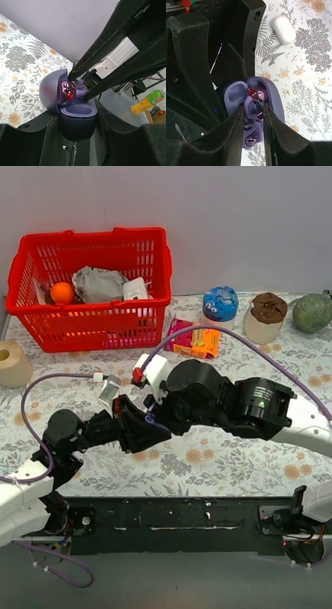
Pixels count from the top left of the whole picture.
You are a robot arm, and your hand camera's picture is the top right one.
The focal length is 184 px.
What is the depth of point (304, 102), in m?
0.431
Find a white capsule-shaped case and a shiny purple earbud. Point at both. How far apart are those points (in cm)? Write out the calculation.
White capsule-shaped case: at (284, 28), depth ≈ 40.9 cm
Shiny purple earbud: at (254, 113), depth ≈ 15.5 cm
Gap in the image plane ≈ 16.5 cm
Depth gap = 40.9 - 15.5 = 25.4 cm
Total distance = √(gap in the image plane² + depth gap²) = √(16.5² + 25.4²) = 30.3 cm
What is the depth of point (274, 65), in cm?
42.9
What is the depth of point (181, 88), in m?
0.148
